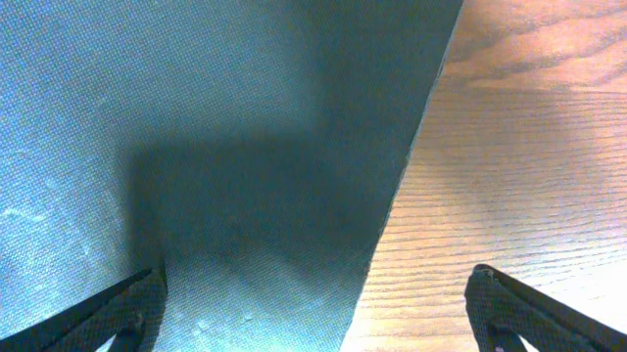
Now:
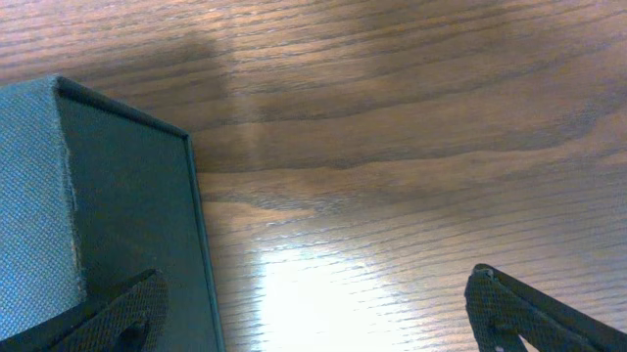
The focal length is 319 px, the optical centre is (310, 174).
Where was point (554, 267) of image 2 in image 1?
[423, 156]
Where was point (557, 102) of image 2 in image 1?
[452, 30]
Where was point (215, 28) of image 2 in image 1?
out of view
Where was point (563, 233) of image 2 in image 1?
[434, 132]
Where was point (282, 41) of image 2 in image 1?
out of view
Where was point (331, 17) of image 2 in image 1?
out of view
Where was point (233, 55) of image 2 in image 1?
out of view
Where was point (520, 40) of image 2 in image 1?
out of view
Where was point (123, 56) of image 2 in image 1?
out of view
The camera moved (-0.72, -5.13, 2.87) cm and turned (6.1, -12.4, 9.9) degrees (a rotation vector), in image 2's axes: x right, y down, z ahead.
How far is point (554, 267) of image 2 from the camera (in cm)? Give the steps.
Same point in image 1: (423, 156)
Lens distortion: small
Corrected for the turn = (423, 156) rotated by (-6.1, 12.4, -9.9) degrees = (505, 162)
Parallax in y = 162 - 267 = -105 px
Pixels from centre = 162 - 174 = -12 px
Depth = (focal length * move down - pixels from centre * move ahead) / parallax = (319 * (-5.13) - (-12) * 2.87) / (-105) = (-1636.47 - (-34.44)) / (-105) = -1602.03 / (-105) = 15.3 cm
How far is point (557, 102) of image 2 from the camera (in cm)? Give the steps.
Same point in image 1: (452, 30)
Lens distortion: small
Corrected for the turn = (452, 30) rotated by (-6.1, 12.4, -9.9) degrees = (507, 25)
Parallax in y = 25 - 102 = -77 px
Pixels from centre = 25 - 174 = -149 px
Depth = (focal length * move down - pixels from centre * move ahead) / parallax = (319 * (-5.13) - (-149) * 2.87) / (-77) = (-1636.47 - (-427.63)) / (-77) = -1208.84 / (-77) = 15.7 cm
